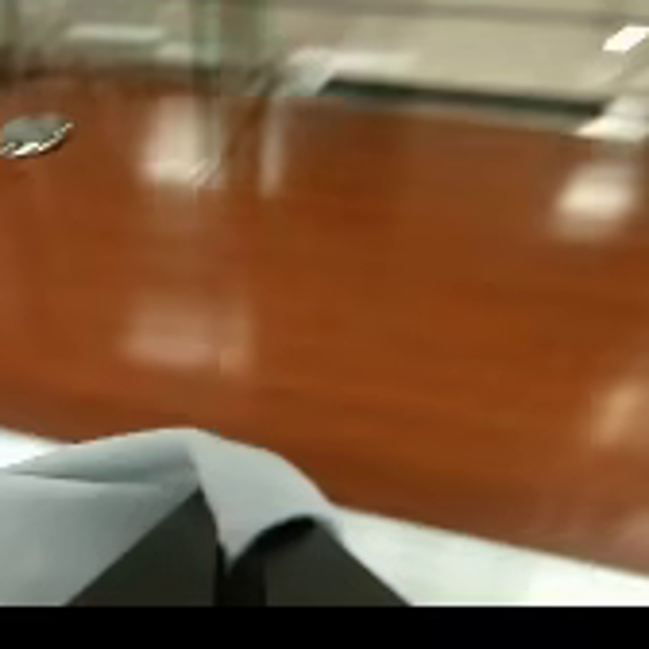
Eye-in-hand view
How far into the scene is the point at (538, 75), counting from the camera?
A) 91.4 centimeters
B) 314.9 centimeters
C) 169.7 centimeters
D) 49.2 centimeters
A) 91.4 centimeters
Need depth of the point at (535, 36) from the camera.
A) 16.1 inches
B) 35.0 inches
B) 35.0 inches
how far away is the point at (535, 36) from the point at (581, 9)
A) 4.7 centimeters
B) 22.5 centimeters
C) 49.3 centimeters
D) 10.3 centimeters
A) 4.7 centimeters
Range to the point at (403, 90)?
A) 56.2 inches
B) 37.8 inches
B) 37.8 inches
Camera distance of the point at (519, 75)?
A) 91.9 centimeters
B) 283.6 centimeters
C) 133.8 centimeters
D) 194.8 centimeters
A) 91.9 centimeters
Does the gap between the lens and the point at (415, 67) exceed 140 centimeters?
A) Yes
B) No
B) No
